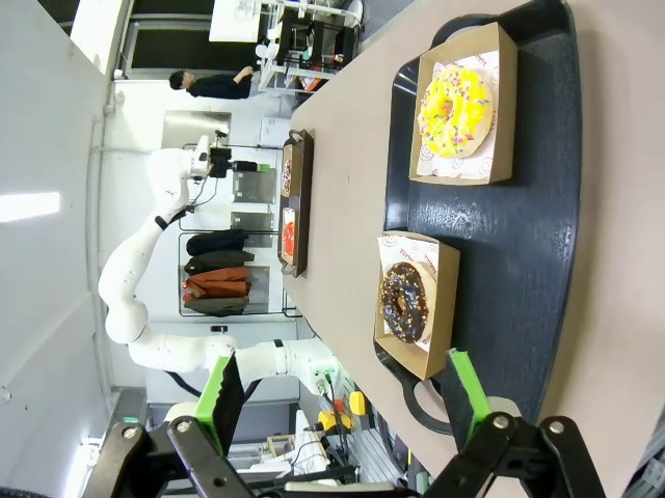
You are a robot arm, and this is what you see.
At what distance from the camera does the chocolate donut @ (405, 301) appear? 411 millimeters
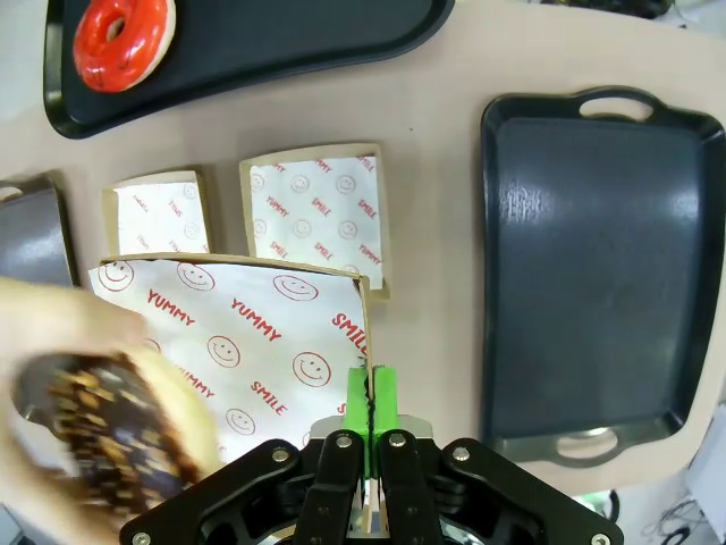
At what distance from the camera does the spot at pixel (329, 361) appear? 157 millimeters
